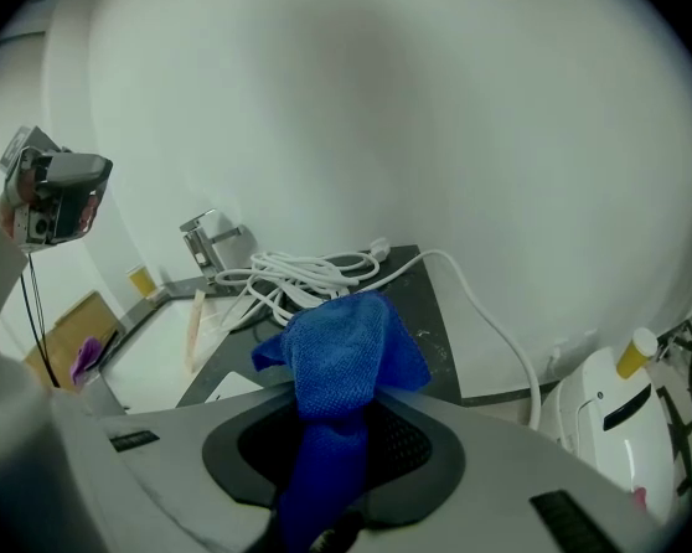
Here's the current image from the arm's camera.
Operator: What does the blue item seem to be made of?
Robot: Soft woven fabric
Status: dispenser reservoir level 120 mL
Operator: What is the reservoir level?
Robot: 120 mL
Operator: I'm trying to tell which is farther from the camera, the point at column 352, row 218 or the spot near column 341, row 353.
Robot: The point at column 352, row 218
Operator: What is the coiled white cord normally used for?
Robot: Carrying electrical power
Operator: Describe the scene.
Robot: A wide-angle view shows a blue cloth in the middle, in front of a dark surface with a coiled white cable on it. A plain pale wall fills the background. A rounded white object with a yellow item on top is on the right, and a grey mechanical device is at the upper left.
